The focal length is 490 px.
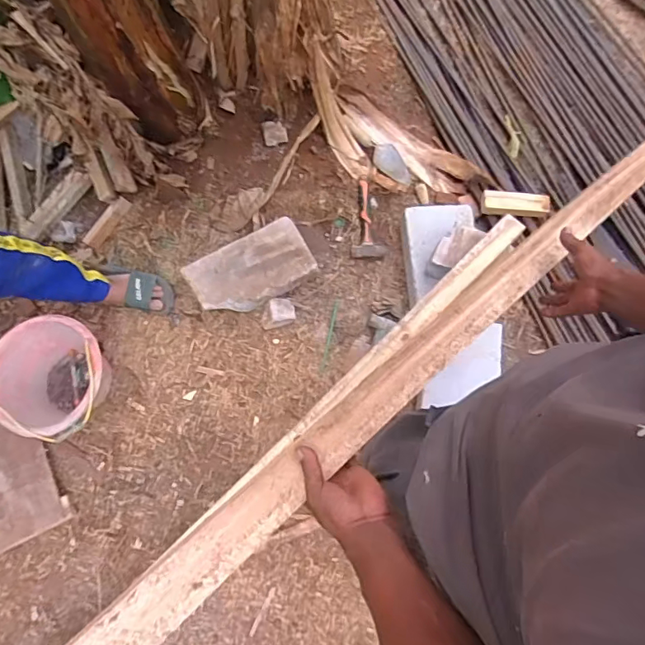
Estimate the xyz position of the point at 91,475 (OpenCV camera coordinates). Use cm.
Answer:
(-64.9, 42.7, 140.9)

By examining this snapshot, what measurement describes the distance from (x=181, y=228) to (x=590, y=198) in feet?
3.93

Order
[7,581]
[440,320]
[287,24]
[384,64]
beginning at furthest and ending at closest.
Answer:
[384,64], [7,581], [287,24], [440,320]

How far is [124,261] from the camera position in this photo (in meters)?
1.58

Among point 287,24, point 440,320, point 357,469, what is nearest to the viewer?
point 357,469

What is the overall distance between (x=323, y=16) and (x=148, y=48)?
0.58 metres

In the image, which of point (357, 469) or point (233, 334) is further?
point (233, 334)

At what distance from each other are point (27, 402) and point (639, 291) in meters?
1.44

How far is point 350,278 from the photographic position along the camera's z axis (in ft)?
5.00

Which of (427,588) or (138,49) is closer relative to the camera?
(427,588)

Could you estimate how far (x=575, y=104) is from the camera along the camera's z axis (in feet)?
5.55

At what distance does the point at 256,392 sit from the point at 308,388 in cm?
15.7

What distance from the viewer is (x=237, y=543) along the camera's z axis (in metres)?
0.55

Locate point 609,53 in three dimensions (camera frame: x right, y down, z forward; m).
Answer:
(1.080, -1.012, 1.747)

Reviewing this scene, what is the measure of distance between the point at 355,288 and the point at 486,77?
959 millimetres

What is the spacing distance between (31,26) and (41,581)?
4.411 feet

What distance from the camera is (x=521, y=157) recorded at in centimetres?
162.5

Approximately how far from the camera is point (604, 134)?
1.65 meters

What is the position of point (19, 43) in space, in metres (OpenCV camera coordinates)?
(-0.589, -0.543, 0.902)

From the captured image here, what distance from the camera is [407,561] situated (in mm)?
480

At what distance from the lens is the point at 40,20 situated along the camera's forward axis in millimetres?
955

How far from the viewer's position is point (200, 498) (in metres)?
1.38

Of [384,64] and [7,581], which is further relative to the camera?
[384,64]
